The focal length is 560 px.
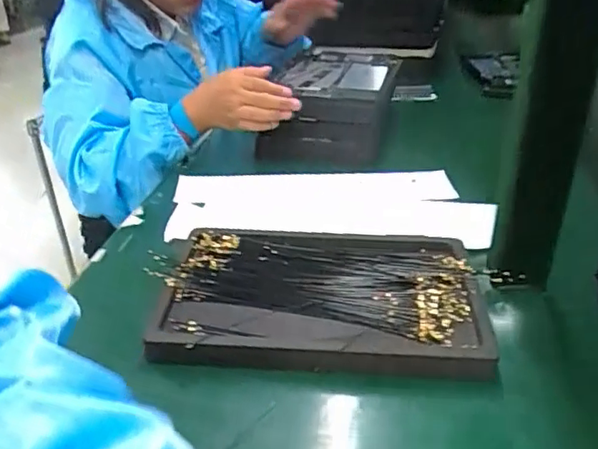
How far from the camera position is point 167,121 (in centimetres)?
69.8

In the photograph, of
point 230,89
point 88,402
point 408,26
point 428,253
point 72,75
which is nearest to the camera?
point 88,402

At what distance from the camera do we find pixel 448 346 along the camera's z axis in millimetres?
392

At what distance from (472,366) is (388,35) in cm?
72.7

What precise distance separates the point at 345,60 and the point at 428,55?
0.267 meters

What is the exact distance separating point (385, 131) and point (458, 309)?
327 millimetres

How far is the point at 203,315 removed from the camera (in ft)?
1.414

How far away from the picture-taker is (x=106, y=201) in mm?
718

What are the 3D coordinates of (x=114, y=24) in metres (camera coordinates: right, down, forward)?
(-0.256, -0.276, 0.776)

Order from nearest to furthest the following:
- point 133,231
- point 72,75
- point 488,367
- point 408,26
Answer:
point 488,367 < point 133,231 < point 72,75 < point 408,26

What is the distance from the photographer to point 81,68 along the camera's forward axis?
2.450 feet

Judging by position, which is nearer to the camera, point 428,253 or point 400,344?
point 400,344

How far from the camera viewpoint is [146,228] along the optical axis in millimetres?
571

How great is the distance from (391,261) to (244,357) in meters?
0.162

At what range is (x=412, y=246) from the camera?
50.0cm

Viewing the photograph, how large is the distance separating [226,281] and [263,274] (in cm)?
3.3

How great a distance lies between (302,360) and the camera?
1.277 feet

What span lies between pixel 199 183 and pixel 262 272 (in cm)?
21.5

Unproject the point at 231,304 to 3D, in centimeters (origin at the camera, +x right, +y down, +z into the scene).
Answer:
(-5.3, 6.3, 44.1)

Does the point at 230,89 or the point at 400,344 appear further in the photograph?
the point at 230,89

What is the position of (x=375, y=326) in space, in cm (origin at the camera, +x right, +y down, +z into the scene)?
(5.8, 7.6, 42.0)

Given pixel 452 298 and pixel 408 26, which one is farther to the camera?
pixel 408 26

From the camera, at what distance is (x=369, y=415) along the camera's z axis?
36.0 centimetres
